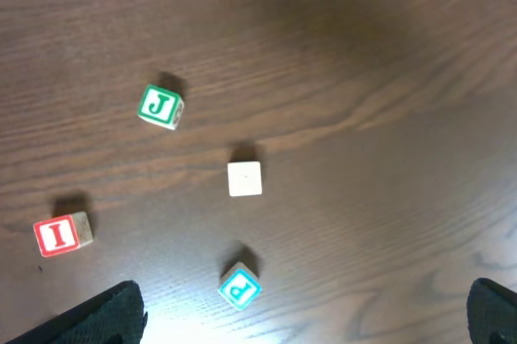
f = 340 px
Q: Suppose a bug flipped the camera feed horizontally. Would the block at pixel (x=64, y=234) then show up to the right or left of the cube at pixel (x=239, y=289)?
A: right
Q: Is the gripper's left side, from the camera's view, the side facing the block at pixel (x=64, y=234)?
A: yes
